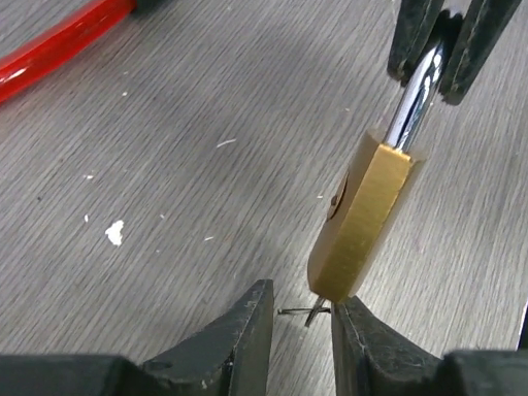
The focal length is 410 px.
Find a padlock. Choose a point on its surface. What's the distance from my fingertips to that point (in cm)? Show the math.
Where the fingertips would meet: pixel (300, 290), depth ~ 14.9 cm
Padlock: pixel (383, 172), depth ~ 8.8 cm
Forward = object depth - fingertip depth = 8.8 - 14.9 = -6.1 cm
Right of the fingertips ~ 1.9 cm
Down from the fingertips ~ -3.2 cm
Distance = sqrt(forward**2 + right**2 + down**2) = sqrt((-6.1)**2 + 1.9**2 + (-3.2)**2) = 7.1 cm
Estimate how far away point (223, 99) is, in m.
0.199
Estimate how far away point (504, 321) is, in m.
0.204
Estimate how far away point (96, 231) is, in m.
0.163
